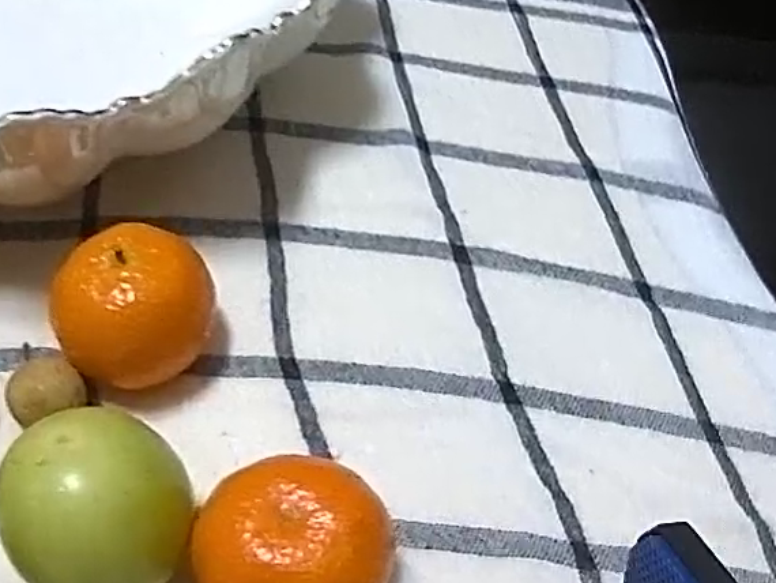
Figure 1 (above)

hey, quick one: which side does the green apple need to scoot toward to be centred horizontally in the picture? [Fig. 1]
right
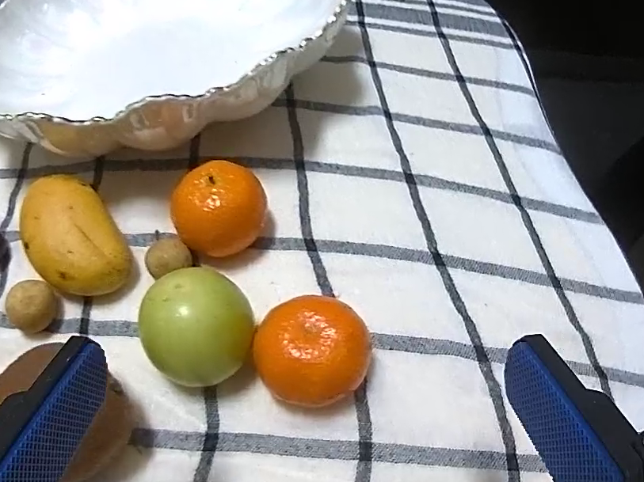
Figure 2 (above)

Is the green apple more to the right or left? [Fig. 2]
left
